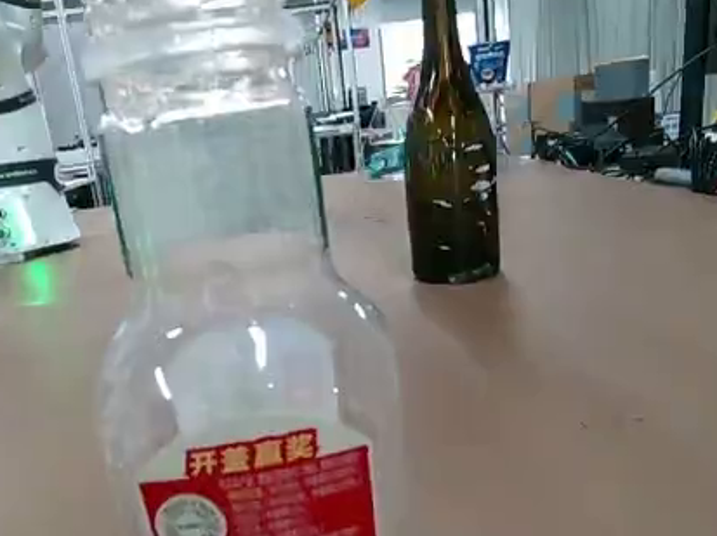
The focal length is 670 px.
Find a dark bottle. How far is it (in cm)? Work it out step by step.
Location: (450, 139)
Endpoints: (410, 117), (486, 114)
Apparent size = √((486 - 410)² + (117 - 114)²) = 76 px
True size ≈ 6.9 cm
Depth = focal length · true size / apparent size = 670 · 6.9 / 76 = 60.8 cm
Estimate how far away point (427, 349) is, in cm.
48.2
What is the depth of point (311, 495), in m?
0.121
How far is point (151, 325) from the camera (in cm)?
12.1
